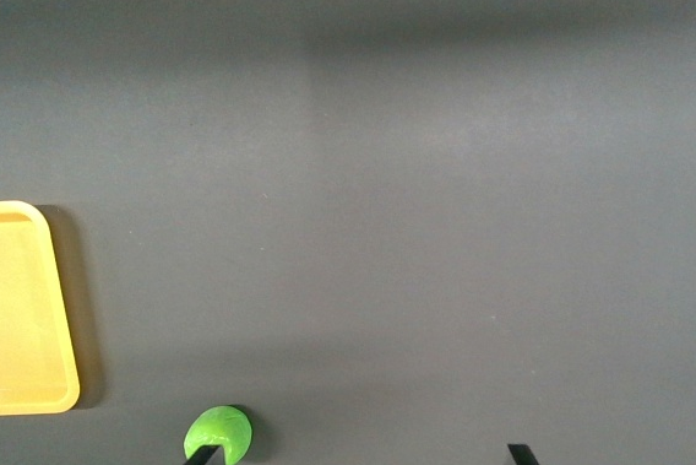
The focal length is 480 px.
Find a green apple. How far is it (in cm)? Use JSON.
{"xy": [218, 432], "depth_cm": 55.9}
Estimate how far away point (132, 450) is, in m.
0.63
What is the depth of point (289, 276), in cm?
58.0
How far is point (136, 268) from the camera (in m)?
0.59
